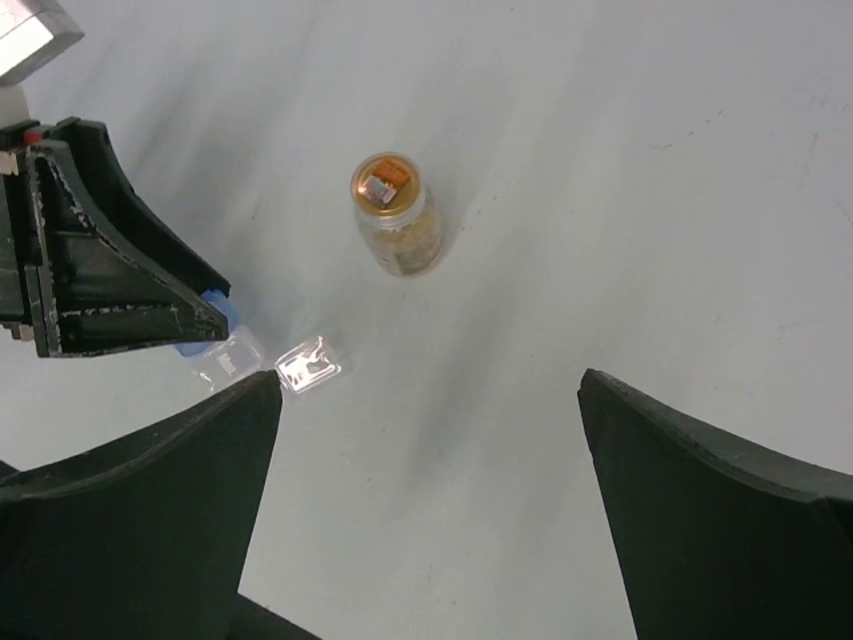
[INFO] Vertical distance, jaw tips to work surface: 19.8 cm.
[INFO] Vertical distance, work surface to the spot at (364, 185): 9.4 cm.
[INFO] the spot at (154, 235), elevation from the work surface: 7.5 cm.
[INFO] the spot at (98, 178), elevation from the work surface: 10.3 cm.
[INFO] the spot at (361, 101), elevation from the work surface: 0.0 cm.
